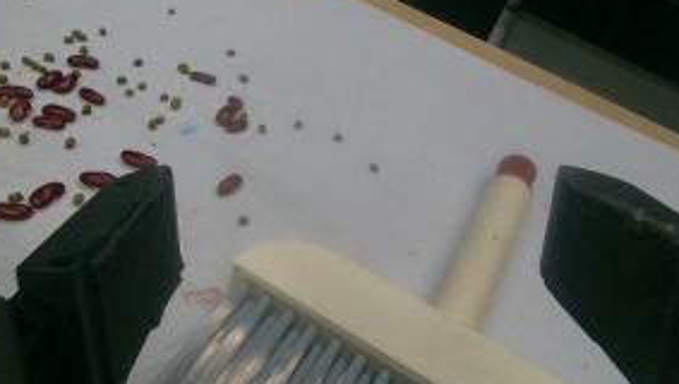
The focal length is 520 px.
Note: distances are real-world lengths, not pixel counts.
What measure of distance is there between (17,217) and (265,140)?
0.125 m

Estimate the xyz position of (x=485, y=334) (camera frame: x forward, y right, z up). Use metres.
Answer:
(0.227, 0.063, -0.061)

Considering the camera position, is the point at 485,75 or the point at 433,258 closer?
the point at 433,258

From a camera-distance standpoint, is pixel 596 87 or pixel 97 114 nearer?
pixel 97 114

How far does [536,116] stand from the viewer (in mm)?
399

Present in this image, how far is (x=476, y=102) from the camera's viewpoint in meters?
0.389

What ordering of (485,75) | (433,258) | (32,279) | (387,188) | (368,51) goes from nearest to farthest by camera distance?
(32,279) < (433,258) < (387,188) < (368,51) < (485,75)

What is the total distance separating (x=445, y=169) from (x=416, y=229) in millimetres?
61

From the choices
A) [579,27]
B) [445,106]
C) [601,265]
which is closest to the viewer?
[601,265]

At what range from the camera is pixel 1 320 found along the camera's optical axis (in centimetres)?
6.0

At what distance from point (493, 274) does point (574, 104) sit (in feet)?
0.825

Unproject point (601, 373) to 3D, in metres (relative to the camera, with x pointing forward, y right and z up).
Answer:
(0.230, 0.113, -0.078)

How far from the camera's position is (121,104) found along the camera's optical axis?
27.0 cm

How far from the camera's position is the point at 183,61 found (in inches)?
12.55

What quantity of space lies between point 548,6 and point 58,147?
1647 mm

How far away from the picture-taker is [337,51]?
0.388 metres

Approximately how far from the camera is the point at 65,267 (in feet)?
0.208

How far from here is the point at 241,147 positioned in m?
0.272

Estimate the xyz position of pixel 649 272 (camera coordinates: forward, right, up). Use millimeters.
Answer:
(76, 44, -11)

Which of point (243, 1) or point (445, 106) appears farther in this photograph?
point (243, 1)

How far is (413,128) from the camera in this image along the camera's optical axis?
0.336 m

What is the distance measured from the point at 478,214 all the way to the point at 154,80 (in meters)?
0.196

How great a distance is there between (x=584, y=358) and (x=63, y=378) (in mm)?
225
